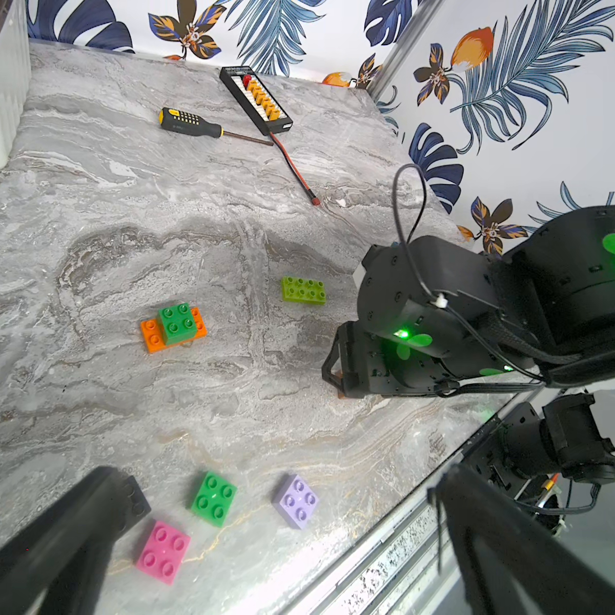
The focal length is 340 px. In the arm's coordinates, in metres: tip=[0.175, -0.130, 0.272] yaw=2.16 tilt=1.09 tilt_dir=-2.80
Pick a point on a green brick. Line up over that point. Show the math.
Green brick: pixel (214, 498)
Spot straight below the gripper: (154, 514)
Gap right in the picture: about 0.047 m
Gap up in the picture: about 0.011 m
Picture right, in the arm's axes = (cos(yaw), sin(yaw)) = (cos(2.16), sin(2.16)) = (-0.556, 0.831)
Picture up, in the arm's axes = (-sin(yaw), cos(yaw)) = (-0.831, -0.556)
Move = gap right * picture right + gap up * picture up = 0.047 * (-0.556, 0.831) + 0.011 * (-0.831, -0.556) = (-0.035, 0.033) m
Goal = tip + move = (0.175, -0.130) + (-0.035, 0.033) = (0.140, -0.097) m
Distance to move = sqrt((-0.035)^2 + 0.033^2) = 0.048 m
Lined up before moving (within 0.02 m)? 0.048 >= 0.02, so no
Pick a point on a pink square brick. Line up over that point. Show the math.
Pink square brick: pixel (166, 547)
Spot straight below the gripper: (154, 514)
Gap right in the picture: about 0.011 m
Gap up in the picture: about -0.022 m
Picture right, in the arm's axes = (cos(yaw), sin(yaw)) = (cos(2.16), sin(2.16)) = (-0.556, 0.831)
Picture up, in the arm's axes = (-sin(yaw), cos(yaw)) = (-0.831, -0.556)
Move = gap right * picture right + gap up * picture up = 0.011 * (-0.556, 0.831) + (-0.022) * (-0.831, -0.556) = (0.012, 0.021) m
Goal = tip + move = (0.175, -0.130) + (0.012, 0.021) = (0.187, -0.109) m
Distance to move = sqrt(0.012^2 + 0.021^2) = 0.024 m
Lined up before moving (within 0.02 m)? 0.024 >= 0.02, so no
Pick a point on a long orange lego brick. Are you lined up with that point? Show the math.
Long orange lego brick: pixel (152, 334)
Spot straight below the gripper: (154, 514)
Gap right in the picture: about -0.031 m
Gap up in the picture: about 0.151 m
Picture right, in the arm's axes = (cos(yaw), sin(yaw)) = (cos(2.16), sin(2.16)) = (-0.556, 0.831)
Picture up, in the arm's axes = (-sin(yaw), cos(yaw)) = (-0.831, -0.556)
Move = gap right * picture right + gap up * picture up = -0.031 * (-0.556, 0.831) + 0.151 * (-0.831, -0.556) = (-0.108, -0.110) m
Goal = tip + move = (0.175, -0.130) + (-0.108, -0.110) = (0.067, -0.240) m
Distance to move = sqrt((-0.108)^2 + (-0.110)^2) = 0.154 m
Lined up (within 0.02 m)? 0.154 >= 0.02, so no
